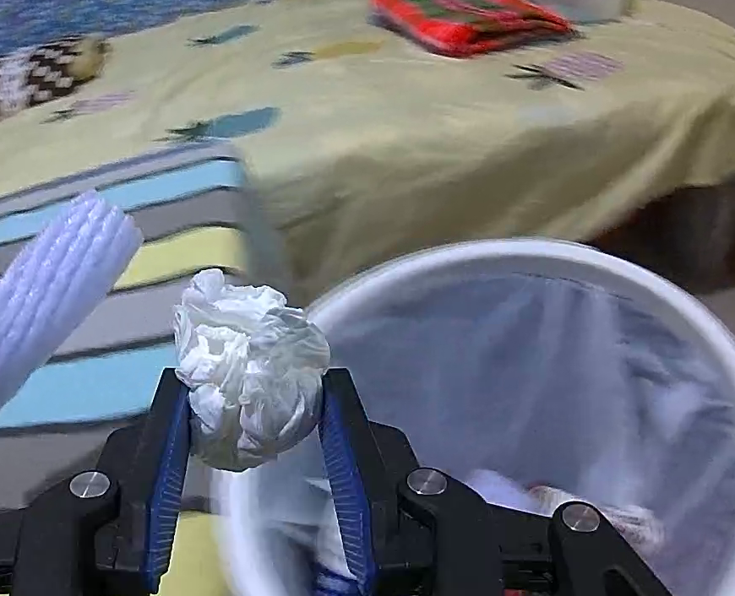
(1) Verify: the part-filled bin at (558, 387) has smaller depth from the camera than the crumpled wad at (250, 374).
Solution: Nope.
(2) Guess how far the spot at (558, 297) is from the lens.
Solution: 271 millimeters.
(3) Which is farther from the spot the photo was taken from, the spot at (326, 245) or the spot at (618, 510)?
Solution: The spot at (326, 245).
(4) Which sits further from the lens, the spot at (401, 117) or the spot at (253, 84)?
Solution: The spot at (253, 84).
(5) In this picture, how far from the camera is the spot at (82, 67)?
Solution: 954 millimeters.
